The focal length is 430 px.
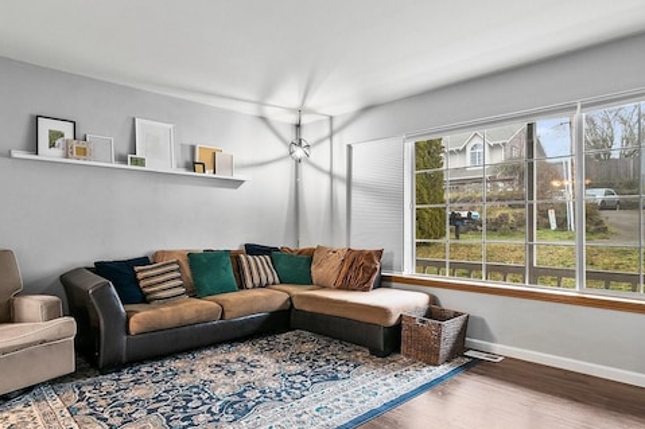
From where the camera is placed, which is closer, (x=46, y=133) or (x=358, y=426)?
(x=358, y=426)

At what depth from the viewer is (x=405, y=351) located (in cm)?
359

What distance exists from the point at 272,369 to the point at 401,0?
268cm

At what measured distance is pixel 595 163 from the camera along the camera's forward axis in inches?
139

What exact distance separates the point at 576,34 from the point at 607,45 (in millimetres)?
358

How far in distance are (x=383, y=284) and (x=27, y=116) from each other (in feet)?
12.1

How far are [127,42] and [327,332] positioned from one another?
2.94 m

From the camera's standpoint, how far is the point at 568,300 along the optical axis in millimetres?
3438

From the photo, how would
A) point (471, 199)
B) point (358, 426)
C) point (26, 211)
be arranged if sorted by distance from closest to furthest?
point (358, 426), point (26, 211), point (471, 199)

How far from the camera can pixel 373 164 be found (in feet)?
16.5

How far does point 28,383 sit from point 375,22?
324cm

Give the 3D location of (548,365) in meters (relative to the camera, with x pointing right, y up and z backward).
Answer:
(1.81, -1.22, -3.50)

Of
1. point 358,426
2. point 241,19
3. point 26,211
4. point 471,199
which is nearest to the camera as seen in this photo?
point 358,426

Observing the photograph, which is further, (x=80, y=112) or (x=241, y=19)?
(x=80, y=112)

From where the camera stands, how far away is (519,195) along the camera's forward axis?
3.97m

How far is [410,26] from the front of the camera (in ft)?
10.1

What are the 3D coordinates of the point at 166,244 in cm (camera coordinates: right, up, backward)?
(-165, -32, -445)

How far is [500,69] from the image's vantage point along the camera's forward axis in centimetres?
393

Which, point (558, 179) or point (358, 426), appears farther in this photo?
point (558, 179)

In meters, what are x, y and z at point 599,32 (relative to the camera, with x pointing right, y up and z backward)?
(1.96, 1.28, -3.26)

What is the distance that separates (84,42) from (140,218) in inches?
66.6

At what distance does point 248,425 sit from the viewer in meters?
2.33

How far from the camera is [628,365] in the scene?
3.17 m
